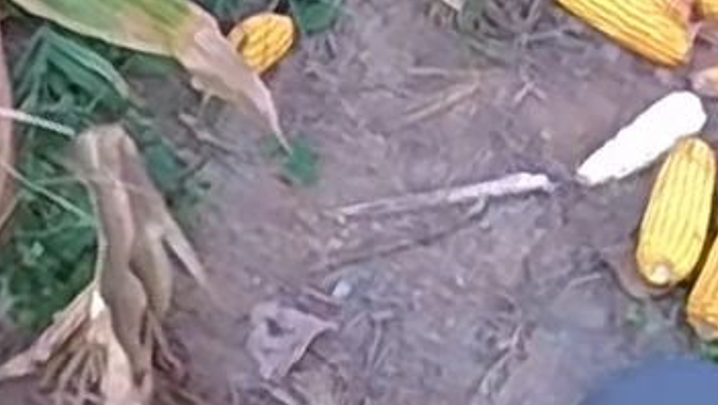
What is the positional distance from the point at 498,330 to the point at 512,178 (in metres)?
0.173

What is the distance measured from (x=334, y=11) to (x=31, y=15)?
31.2 centimetres

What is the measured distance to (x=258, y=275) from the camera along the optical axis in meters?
1.243

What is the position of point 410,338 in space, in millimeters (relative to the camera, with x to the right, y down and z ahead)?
(44, 117, 1222)

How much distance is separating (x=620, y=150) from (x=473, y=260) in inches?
7.67

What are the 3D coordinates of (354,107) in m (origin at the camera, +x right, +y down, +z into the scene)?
(-0.004, -0.094, 1.394)

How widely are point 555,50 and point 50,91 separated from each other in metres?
0.504

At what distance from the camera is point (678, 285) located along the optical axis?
123.6cm

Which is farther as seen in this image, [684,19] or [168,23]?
[684,19]

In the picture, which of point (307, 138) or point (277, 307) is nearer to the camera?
point (277, 307)

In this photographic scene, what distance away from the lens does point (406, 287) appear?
1.257 metres

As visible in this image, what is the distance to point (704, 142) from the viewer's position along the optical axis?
4.423 ft

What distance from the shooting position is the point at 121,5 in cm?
127.6

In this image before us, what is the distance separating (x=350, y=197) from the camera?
132.2 centimetres

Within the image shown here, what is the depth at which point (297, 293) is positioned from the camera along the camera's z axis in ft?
4.081

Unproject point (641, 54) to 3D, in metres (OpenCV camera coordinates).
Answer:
(0.294, -0.154, 1.451)

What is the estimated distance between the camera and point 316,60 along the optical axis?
55.64 inches

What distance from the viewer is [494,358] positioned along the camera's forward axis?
120.7cm

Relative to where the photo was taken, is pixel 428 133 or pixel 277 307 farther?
pixel 428 133

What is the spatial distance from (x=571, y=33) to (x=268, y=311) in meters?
0.466

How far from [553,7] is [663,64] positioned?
13.1 cm
